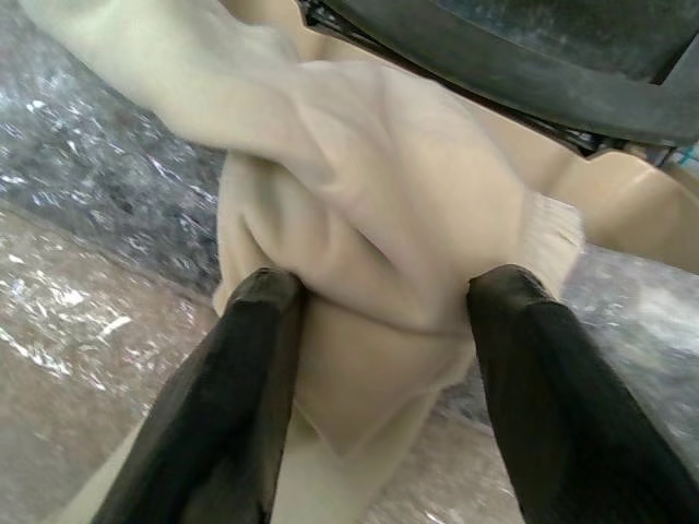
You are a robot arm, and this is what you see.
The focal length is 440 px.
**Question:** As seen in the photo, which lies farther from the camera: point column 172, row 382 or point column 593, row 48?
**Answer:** point column 593, row 48

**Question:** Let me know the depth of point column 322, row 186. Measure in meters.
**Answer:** 0.087 metres

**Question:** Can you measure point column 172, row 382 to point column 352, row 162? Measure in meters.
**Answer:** 0.051 metres

